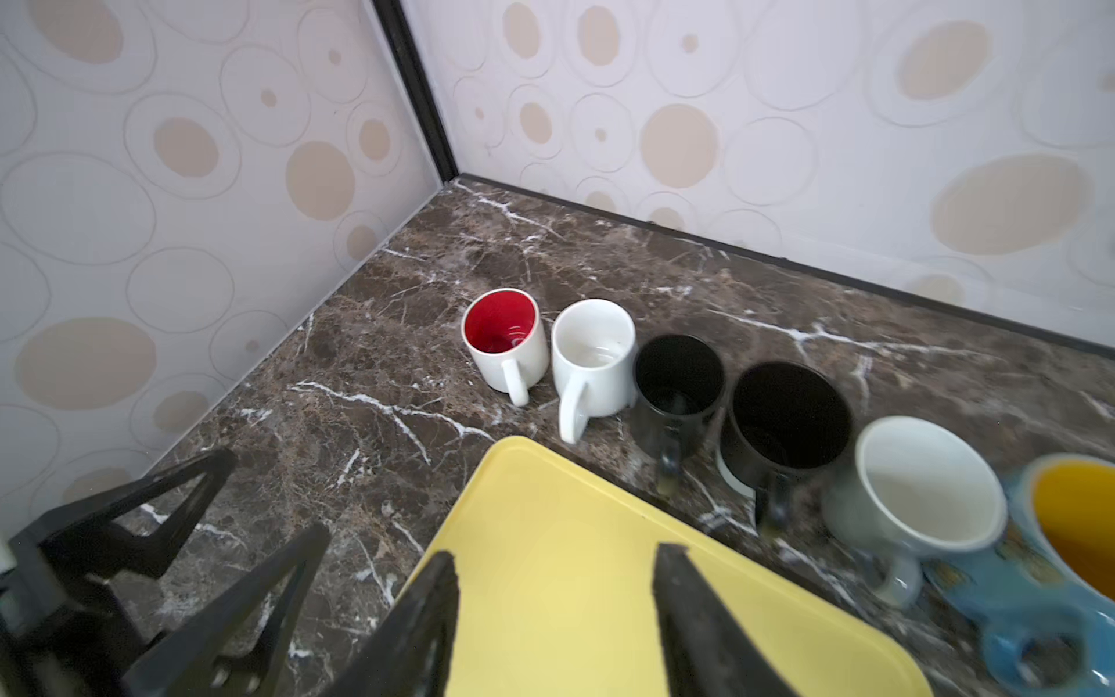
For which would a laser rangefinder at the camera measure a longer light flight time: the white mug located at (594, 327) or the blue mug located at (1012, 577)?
The white mug
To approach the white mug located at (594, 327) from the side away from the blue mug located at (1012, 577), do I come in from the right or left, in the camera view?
Left
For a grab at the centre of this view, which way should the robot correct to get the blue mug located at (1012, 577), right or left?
Right
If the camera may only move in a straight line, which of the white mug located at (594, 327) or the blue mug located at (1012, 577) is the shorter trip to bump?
The blue mug
